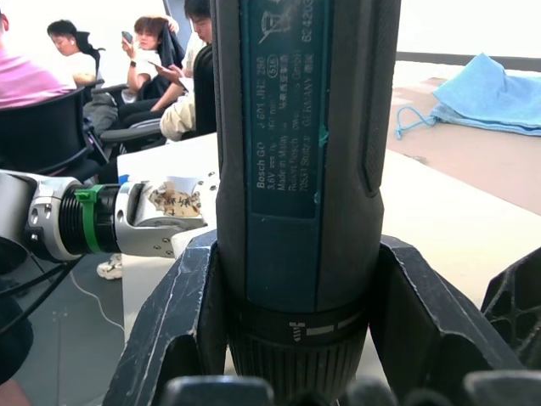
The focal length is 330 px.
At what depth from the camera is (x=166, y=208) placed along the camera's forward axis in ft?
0.82

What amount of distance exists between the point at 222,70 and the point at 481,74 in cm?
63.2

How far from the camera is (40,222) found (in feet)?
0.82

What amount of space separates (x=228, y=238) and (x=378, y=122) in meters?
0.04

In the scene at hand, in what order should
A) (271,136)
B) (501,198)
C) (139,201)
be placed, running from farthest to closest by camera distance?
(501,198) > (139,201) > (271,136)

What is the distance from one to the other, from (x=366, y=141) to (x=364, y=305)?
0.04m

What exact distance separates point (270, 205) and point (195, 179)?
0.20 m

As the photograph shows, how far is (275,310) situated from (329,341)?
0.01 metres

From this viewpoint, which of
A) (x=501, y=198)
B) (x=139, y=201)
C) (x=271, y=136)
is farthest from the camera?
(x=501, y=198)

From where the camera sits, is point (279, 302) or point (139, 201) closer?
point (279, 302)

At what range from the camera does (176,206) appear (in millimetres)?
249

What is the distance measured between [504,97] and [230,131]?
0.59 meters

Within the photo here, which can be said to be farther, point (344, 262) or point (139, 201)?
point (139, 201)

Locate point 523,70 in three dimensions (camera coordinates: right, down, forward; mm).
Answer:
(526, -276, 673)

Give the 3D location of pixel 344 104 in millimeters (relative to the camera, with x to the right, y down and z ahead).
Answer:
(13, -17, 57)

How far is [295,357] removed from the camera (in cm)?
7.5

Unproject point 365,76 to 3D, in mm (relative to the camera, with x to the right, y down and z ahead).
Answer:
(17, -22, 57)

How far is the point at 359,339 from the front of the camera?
81 millimetres

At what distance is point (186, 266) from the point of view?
0.228 feet

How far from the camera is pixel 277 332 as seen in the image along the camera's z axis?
0.236 feet

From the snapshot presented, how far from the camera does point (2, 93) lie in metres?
1.18

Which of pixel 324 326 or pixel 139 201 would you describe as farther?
pixel 139 201

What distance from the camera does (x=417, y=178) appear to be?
397 millimetres
